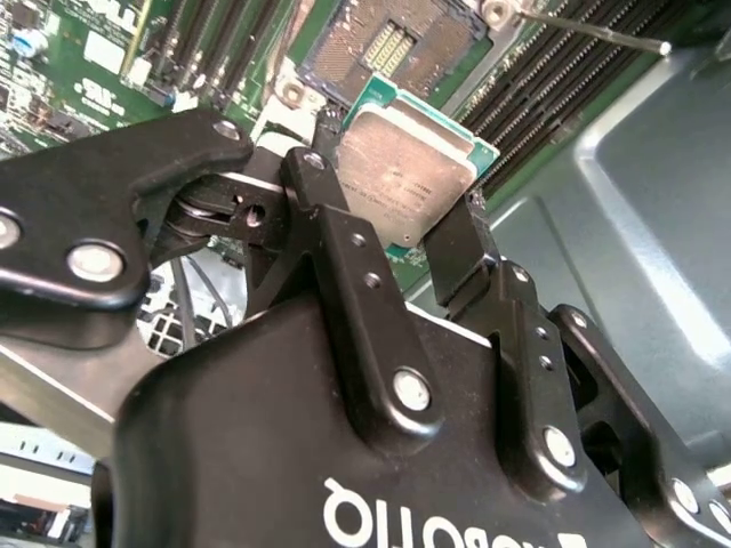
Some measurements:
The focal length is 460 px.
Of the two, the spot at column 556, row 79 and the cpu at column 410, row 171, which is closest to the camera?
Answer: The spot at column 556, row 79 and the cpu at column 410, row 171 differ in depth, and the closer of them is the cpu at column 410, row 171.
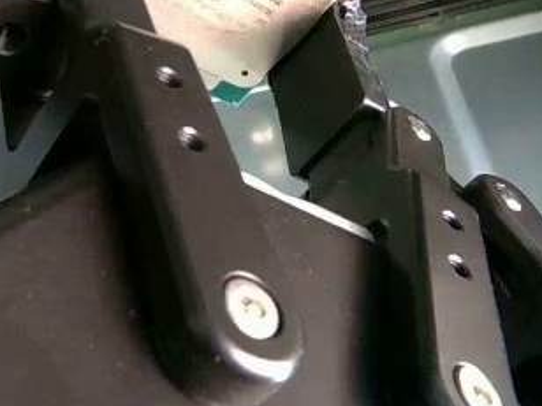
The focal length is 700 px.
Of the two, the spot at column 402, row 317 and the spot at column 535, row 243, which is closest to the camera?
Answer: The spot at column 402, row 317 and the spot at column 535, row 243 differ in depth, and the closer of them is the spot at column 402, row 317.
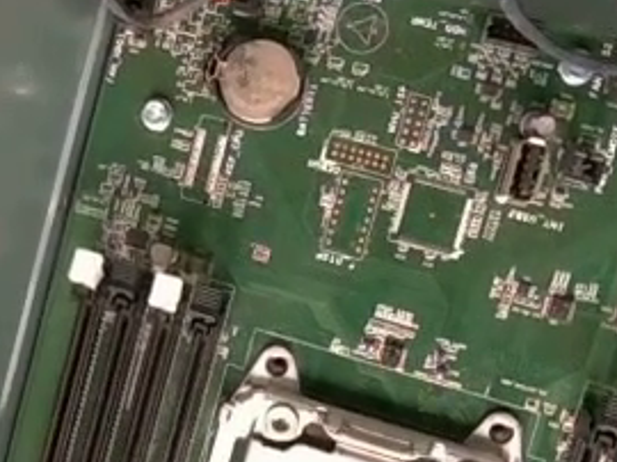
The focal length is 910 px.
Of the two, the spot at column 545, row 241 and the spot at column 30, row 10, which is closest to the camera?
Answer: The spot at column 545, row 241 and the spot at column 30, row 10 differ in depth, and the closer of them is the spot at column 30, row 10.
